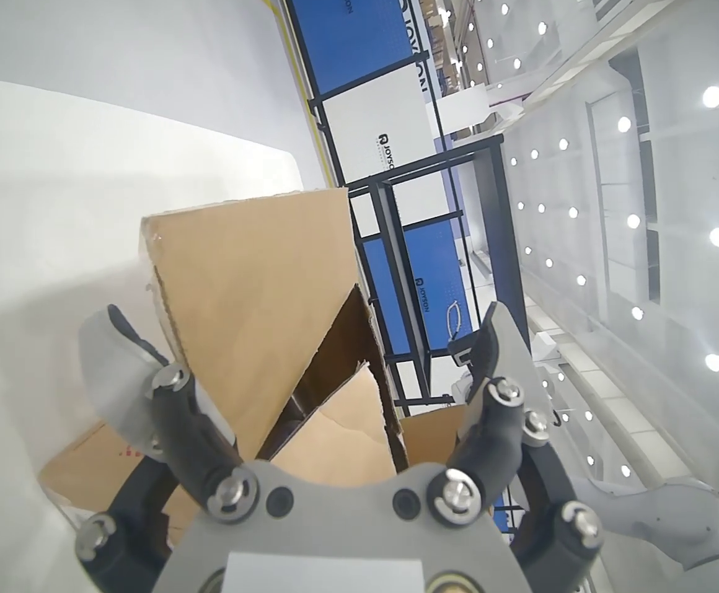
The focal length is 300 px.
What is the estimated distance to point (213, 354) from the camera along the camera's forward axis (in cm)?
11.1

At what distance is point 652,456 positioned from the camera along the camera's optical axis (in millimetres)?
3890

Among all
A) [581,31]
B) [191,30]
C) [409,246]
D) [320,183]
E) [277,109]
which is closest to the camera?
[191,30]

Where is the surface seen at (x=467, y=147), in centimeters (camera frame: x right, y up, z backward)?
(28.5, 39.3, -77.9)

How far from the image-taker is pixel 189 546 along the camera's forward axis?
0.167 feet

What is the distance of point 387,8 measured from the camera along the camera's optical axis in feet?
7.86

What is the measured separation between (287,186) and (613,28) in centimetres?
481.2

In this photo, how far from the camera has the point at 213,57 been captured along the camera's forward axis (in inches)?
58.27

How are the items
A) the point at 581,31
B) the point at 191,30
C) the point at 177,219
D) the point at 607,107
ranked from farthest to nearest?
the point at 607,107
the point at 581,31
the point at 191,30
the point at 177,219

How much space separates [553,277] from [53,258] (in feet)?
23.14

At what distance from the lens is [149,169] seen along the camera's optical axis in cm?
29.2

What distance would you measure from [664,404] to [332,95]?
5956mm

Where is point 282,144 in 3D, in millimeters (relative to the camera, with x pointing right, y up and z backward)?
(-554, 1094, -2079)

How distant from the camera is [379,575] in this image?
47 millimetres

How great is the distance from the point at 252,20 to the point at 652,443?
6714 mm

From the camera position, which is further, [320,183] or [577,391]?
[577,391]

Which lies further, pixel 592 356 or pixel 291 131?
pixel 592 356

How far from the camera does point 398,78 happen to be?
2.55 meters

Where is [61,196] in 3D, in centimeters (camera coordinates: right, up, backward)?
(-23.1, 7.8, -20.4)

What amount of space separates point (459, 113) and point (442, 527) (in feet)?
16.35

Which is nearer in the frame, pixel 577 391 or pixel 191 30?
pixel 191 30

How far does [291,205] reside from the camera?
0.18 m

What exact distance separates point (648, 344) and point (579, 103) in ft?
12.51
